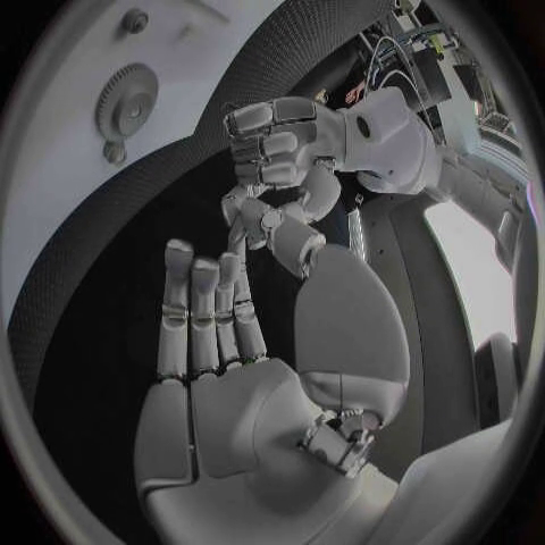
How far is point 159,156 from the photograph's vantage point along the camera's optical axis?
0.571 feet

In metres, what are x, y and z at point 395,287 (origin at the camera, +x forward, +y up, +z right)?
(1.407, -0.145, 1.485)

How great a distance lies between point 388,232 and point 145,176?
249.7cm

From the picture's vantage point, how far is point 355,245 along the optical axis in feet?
7.181

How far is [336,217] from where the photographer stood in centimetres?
209.1

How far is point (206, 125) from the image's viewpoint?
22.7 centimetres

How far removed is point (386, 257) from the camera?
5.415ft

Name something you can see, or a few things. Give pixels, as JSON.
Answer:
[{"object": "grey gear", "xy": [127, 102]}, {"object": "small peg", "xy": [112, 151]}]

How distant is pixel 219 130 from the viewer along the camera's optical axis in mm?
286

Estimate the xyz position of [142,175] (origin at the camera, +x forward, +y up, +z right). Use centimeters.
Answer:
(16.6, 11.6, -18.6)

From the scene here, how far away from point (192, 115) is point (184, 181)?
0.592 meters

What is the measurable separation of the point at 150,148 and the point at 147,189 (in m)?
0.081

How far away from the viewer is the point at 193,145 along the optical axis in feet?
0.803

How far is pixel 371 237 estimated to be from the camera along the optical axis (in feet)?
6.502
